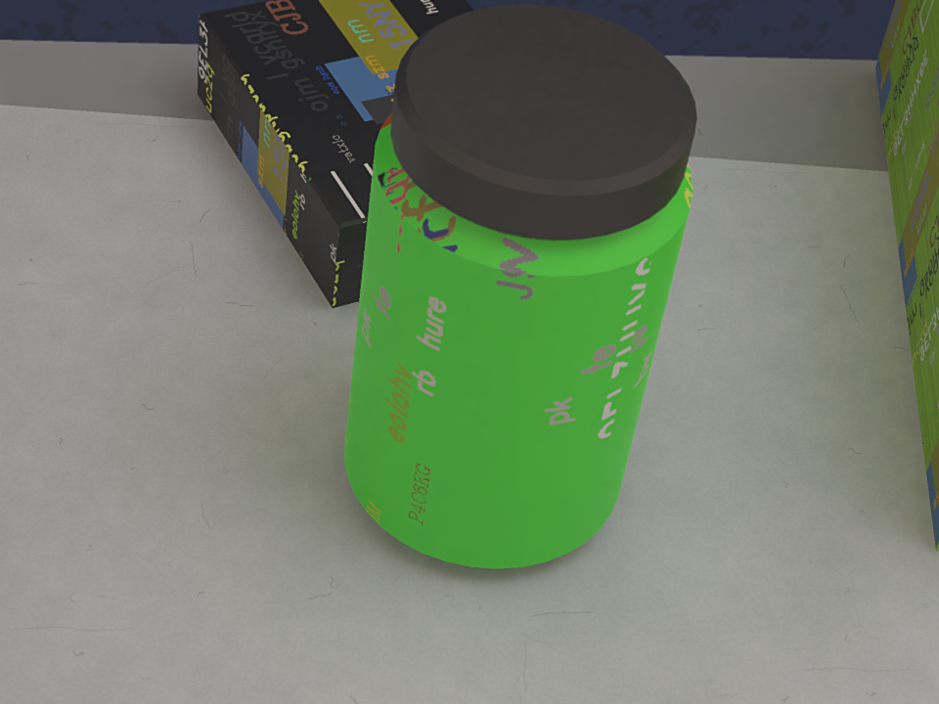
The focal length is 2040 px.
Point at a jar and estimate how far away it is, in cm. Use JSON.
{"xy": [514, 281], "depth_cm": 39.0}
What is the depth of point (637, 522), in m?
0.473
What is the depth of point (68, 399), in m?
0.480
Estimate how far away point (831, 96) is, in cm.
60.3
